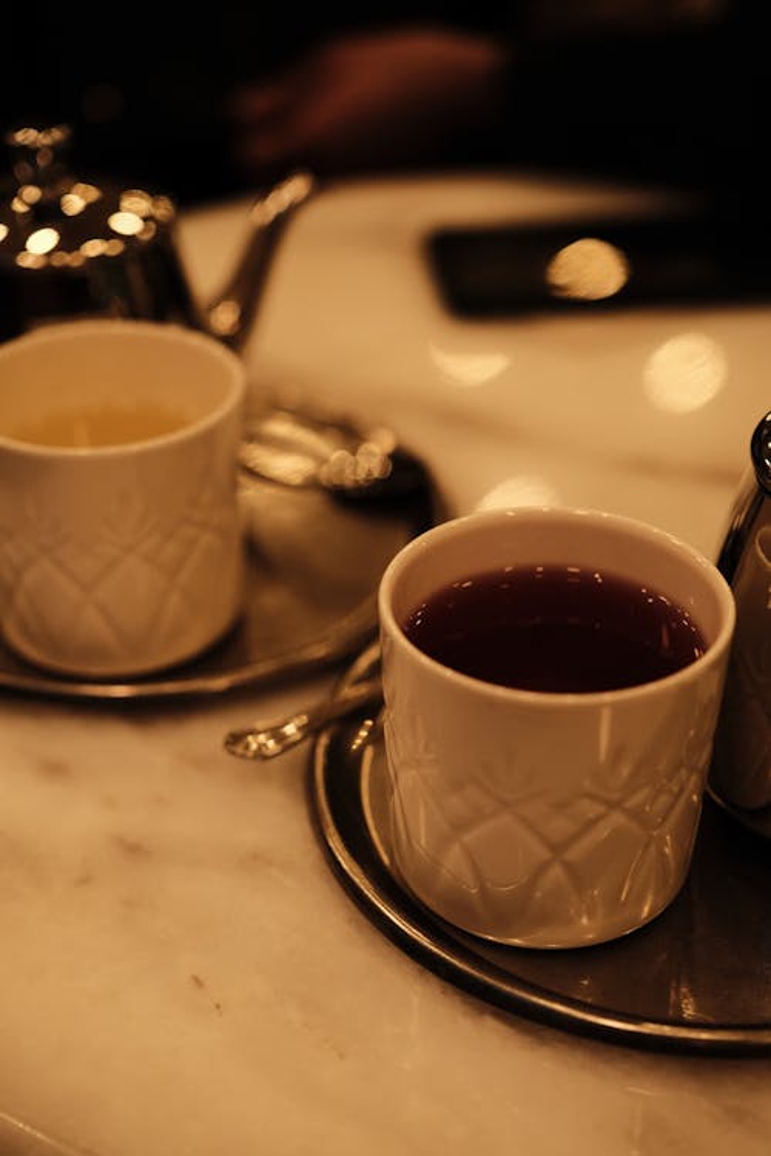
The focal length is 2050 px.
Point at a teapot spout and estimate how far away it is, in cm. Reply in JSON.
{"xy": [256, 259], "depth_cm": 64.9}
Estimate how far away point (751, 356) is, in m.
0.735
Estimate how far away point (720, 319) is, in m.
0.759
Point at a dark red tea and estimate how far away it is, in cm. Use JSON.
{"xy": [554, 631], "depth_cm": 47.7}
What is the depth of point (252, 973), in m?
0.464
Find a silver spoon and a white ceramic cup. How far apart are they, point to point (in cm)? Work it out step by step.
Silver spoon: at (299, 723), depth ≈ 51.6 cm
White ceramic cup: at (546, 756), depth ≈ 43.4 cm
Offset in the image plane ≈ 5.6 cm
Depth offset = 51.6 - 43.4 = 8.2 cm
Distance = √(offset in the image plane² + depth offset²) = √(5.6² + 8.2²) = 9.9 cm
